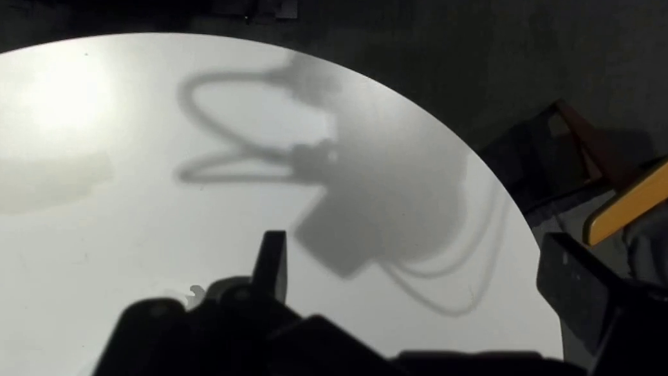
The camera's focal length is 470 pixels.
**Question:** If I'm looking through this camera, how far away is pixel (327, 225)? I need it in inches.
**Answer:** Roughly 20.5 inches.

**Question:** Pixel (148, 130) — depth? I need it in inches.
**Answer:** Roughly 17.6 inches.

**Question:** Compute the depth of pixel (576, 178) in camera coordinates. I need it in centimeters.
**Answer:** Roughly 153.2 centimeters.

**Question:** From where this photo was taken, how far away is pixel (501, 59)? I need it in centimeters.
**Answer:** Roughly 139.0 centimeters.

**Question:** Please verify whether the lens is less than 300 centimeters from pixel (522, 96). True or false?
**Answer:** True.

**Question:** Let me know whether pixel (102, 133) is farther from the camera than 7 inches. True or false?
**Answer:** True.

